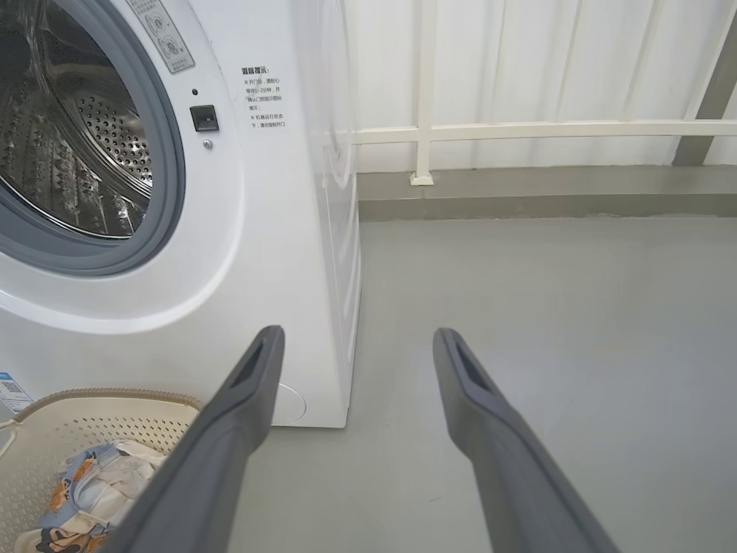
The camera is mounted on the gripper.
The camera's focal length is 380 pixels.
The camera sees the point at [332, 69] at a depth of 41.9 centimetres.
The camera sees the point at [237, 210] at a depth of 36.0 centimetres.
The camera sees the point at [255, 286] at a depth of 39.8 centimetres.
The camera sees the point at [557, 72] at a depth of 105.6 centimetres.
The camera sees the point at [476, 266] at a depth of 93.4 centimetres.
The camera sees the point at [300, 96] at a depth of 29.2 centimetres.
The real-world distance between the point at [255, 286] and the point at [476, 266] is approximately 65.8 centimetres.
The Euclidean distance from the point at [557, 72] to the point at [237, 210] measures 107.0 centimetres.
